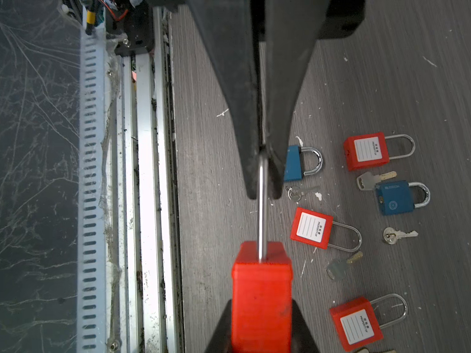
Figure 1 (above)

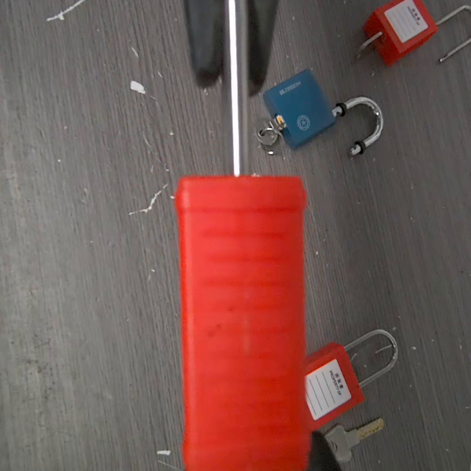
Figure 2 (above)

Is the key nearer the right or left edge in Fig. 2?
Right.
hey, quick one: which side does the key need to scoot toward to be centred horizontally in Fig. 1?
Left.
